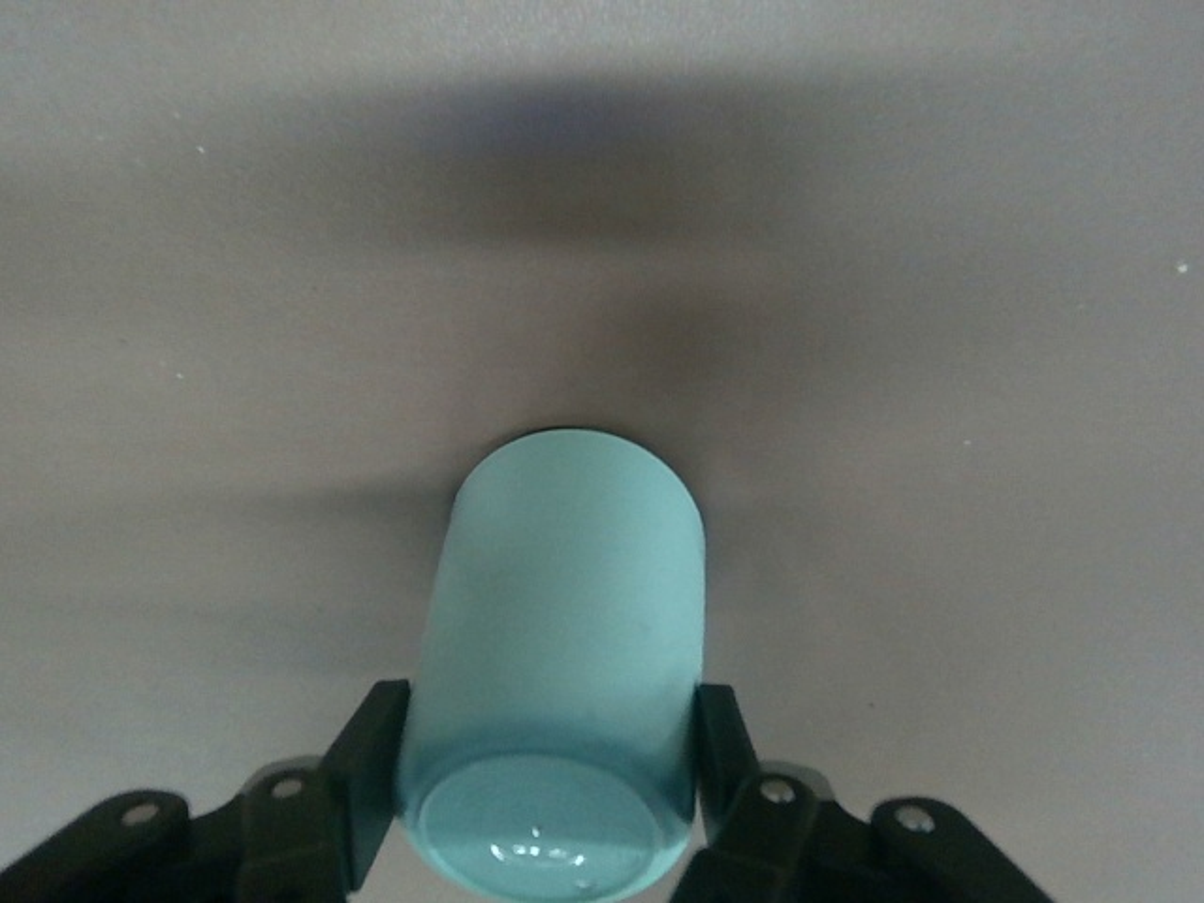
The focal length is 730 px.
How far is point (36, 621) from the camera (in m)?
0.22
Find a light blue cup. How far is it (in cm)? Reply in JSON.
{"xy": [546, 772], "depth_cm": 12.3}
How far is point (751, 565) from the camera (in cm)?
20.2
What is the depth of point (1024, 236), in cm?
15.7
